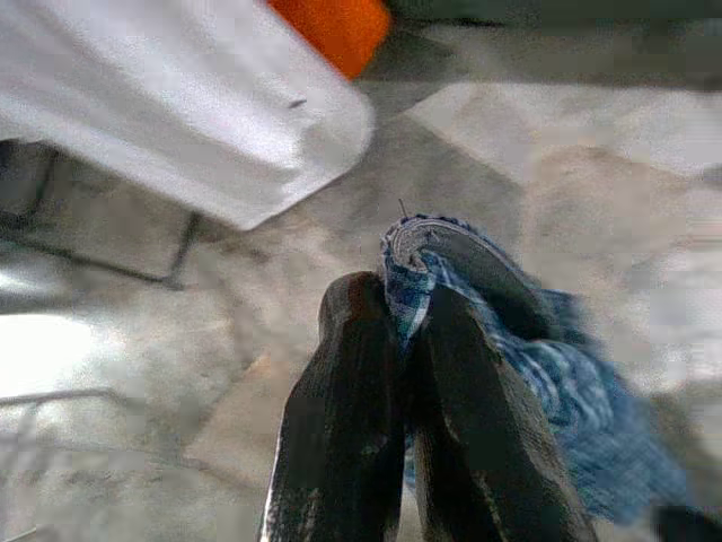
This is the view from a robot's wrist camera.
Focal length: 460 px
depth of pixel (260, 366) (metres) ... 0.982
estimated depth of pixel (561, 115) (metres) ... 0.832
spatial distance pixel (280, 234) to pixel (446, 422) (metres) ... 0.999
